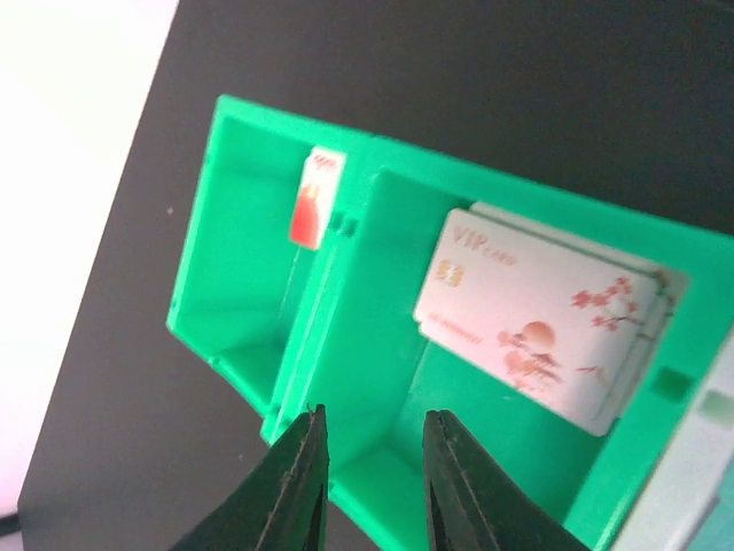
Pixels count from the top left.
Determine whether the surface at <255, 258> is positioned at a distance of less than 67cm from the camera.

yes

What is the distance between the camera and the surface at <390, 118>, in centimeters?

26.2

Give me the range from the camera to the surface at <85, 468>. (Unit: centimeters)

59.9

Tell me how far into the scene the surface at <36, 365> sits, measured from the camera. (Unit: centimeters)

67.6

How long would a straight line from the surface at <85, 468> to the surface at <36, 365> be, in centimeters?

19.1

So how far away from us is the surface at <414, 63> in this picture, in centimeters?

25.3

